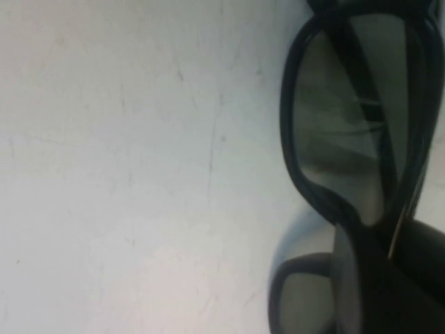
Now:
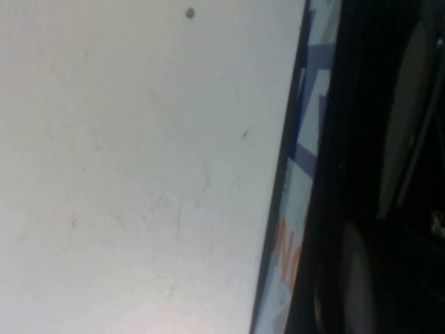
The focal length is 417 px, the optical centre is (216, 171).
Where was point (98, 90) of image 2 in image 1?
out of view
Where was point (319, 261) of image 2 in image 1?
out of view
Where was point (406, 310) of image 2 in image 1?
on the gripper
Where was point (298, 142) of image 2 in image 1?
out of view
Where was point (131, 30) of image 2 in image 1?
out of view
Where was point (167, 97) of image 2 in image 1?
out of view
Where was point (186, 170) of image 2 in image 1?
out of view
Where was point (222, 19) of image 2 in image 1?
out of view
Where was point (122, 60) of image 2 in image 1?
out of view
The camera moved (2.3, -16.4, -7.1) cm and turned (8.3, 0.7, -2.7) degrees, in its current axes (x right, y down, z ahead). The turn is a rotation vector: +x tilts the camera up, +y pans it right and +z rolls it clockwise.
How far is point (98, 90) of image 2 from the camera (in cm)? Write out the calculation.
Match in image 1: out of view, so can't triangulate
Depth by eye ≈ 15.2 cm
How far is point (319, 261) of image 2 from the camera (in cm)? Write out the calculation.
Match in image 1: out of view, so can't triangulate
Depth by eye ≈ 13.8 cm
